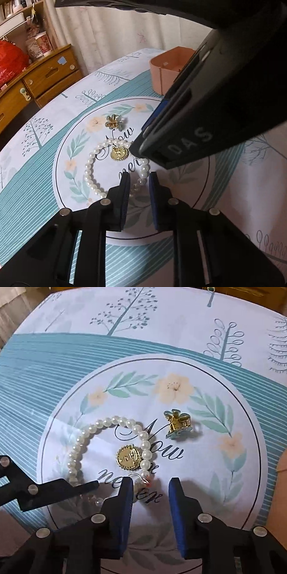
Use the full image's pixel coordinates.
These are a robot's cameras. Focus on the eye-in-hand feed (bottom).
Prompt: Confirm or deny: the gold round charm at [128, 458] is wider than 1 centimeter. Answer in JSON.
Response: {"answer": true}

Prompt: The round printed mat at [246, 473] — depth? Measure in cm. Round it. Answer in JSON.
Response: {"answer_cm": 14}

